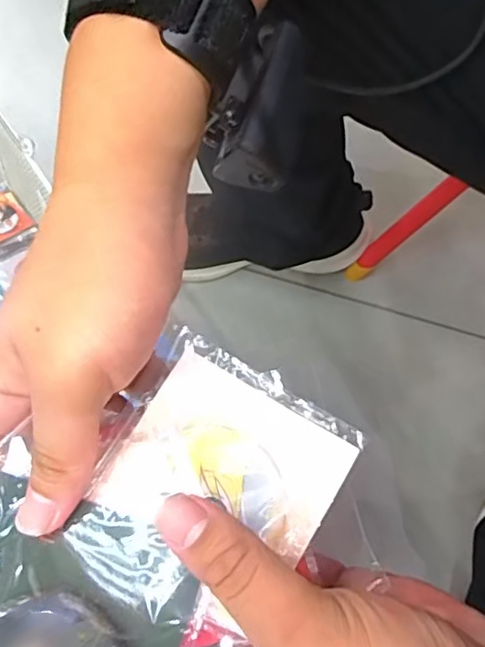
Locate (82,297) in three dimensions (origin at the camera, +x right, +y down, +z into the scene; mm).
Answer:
(-53, -8, 190)

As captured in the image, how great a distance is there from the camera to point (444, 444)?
2.303ft

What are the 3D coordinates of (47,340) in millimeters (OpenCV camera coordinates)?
(-65, 6, 190)

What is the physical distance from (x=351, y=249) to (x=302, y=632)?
0.579 meters

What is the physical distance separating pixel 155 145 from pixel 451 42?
7.85 inches

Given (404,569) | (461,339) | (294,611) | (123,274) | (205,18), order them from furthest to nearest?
1. (461,339)
2. (404,569)
3. (205,18)
4. (123,274)
5. (294,611)

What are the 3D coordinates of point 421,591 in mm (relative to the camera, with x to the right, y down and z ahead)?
(68, 102, 222)

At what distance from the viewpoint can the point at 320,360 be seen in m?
0.727

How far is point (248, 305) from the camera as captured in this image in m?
0.732

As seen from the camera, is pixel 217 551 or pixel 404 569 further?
pixel 404 569

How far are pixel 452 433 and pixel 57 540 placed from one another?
595 millimetres

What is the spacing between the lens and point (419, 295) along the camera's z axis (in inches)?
29.69

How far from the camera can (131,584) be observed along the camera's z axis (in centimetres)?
20.2

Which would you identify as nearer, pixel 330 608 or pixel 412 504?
pixel 330 608

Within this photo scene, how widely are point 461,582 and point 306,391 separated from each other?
262 millimetres

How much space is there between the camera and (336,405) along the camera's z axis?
710mm

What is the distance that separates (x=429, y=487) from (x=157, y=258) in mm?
573

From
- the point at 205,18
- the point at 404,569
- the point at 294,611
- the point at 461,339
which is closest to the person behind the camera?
the point at 294,611

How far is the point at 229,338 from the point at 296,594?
1.795ft

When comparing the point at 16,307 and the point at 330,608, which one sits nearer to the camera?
the point at 330,608

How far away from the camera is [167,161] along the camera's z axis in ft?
0.710

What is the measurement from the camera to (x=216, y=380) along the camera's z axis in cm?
23.9

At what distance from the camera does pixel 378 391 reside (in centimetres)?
72.3
